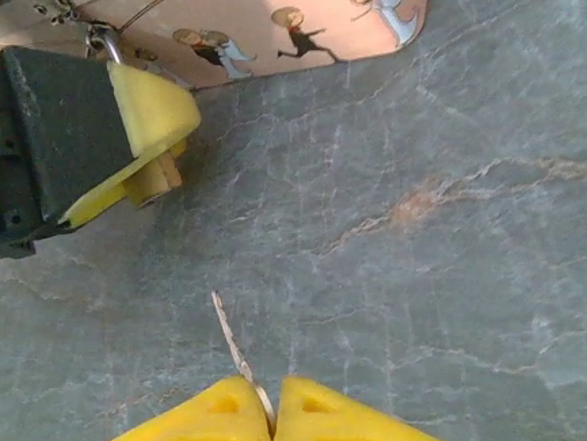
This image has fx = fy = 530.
[INFO] the spot at x=114, y=235 depth from viewpoint: 258 millimeters
[INFO] spatial distance the brass padlock at x=160, y=181 to the key at x=232, y=345: 74 millimeters
[INFO] camera range to the key at x=232, y=345: 188 millimeters
